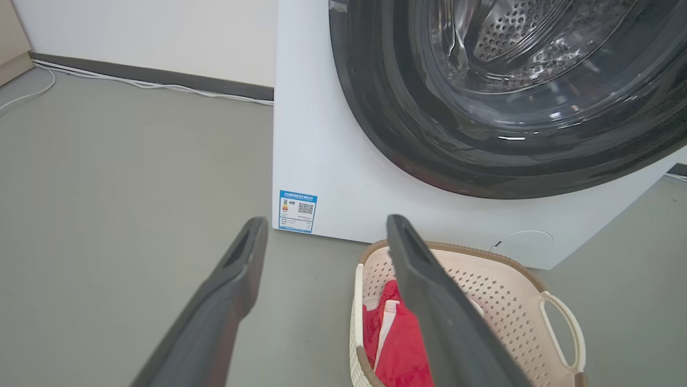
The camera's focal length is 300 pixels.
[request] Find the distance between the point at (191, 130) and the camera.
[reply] Close to 32.6 in.
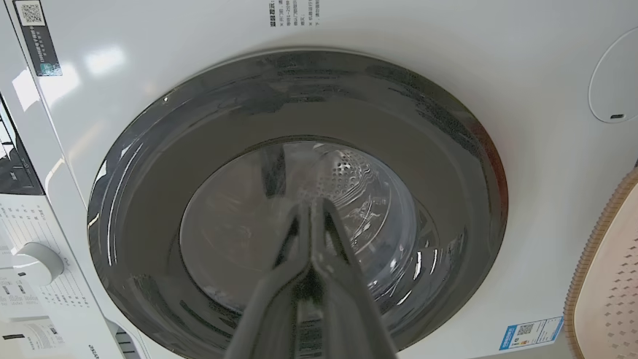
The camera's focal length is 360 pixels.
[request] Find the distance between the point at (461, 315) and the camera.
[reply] Close to 21.8 in.
